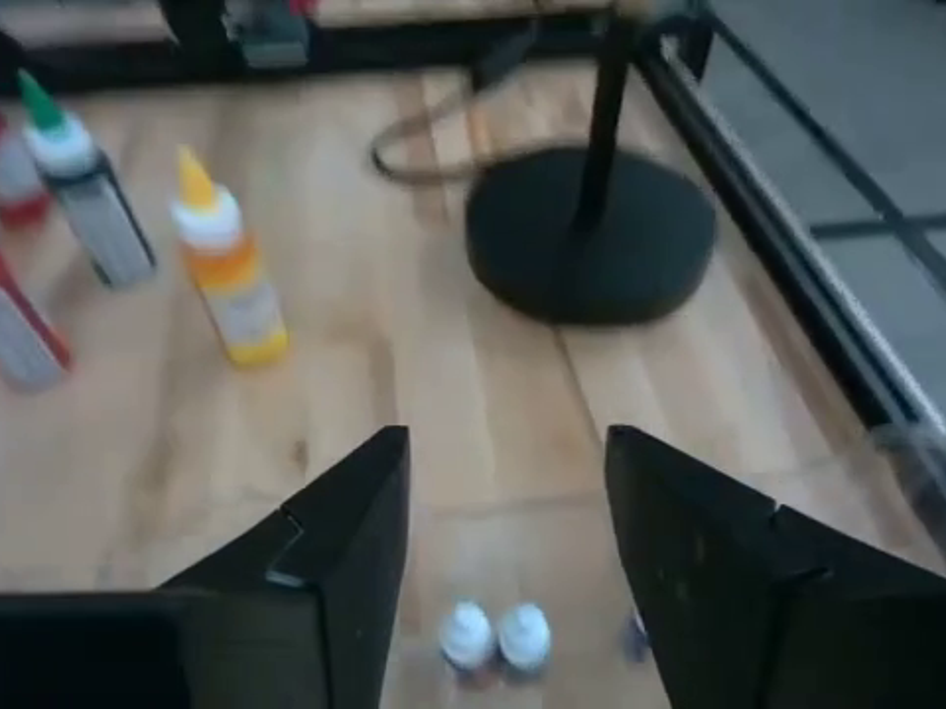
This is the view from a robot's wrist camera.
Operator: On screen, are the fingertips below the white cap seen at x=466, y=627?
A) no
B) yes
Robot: A)
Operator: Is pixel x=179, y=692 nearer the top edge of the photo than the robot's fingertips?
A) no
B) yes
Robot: A)
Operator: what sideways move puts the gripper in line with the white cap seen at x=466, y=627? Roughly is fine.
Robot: 9 mm left
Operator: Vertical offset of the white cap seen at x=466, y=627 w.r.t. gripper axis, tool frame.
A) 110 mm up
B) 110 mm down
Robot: B)
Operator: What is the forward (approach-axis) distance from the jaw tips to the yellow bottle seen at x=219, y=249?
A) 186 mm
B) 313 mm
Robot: A)
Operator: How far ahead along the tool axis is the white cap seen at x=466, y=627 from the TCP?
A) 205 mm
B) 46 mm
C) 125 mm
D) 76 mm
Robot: D)
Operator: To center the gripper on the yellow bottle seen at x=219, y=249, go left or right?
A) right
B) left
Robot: B)
